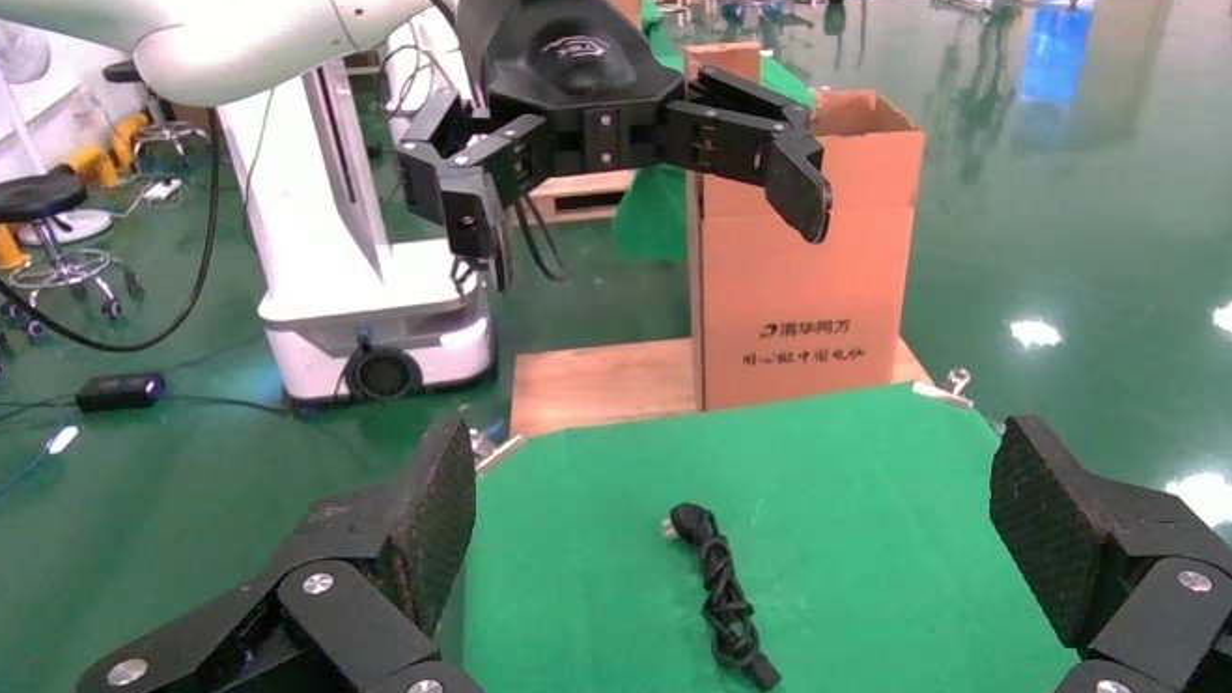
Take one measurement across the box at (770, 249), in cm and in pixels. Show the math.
True size ≈ 40.0 cm
Opposite edges: (691, 253), (910, 244)
Size in pixels = sqrt((910 - 691)^2 + (253 - 244)^2) = 219 px
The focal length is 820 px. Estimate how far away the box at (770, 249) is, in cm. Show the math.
Distance from the camera = focal length * true size / size in pixels = 820 * 40.0 / 219 = 149.8 cm
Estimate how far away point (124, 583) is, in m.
1.753
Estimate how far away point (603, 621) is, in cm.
71.5
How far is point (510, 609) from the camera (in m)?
0.730
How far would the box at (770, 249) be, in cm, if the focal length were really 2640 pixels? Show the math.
Distance from the camera = focal length * true size / size in pixels = 2640 * 40.0 / 219 = 482.2 cm
